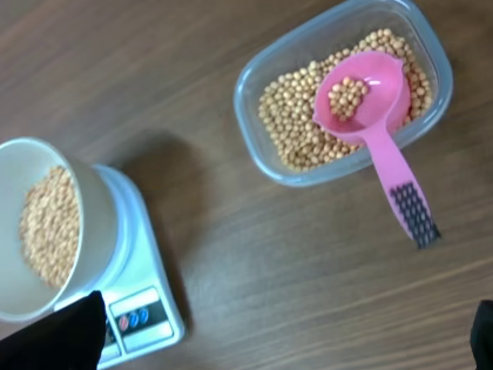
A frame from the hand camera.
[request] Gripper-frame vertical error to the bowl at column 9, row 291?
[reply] 190 mm down
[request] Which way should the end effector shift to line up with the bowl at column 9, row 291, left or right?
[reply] Left
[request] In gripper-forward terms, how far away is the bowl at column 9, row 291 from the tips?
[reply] 223 mm
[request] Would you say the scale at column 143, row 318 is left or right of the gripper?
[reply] Left
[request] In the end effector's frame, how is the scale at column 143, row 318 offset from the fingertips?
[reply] 153 mm to the left, 225 mm down and 224 mm forward
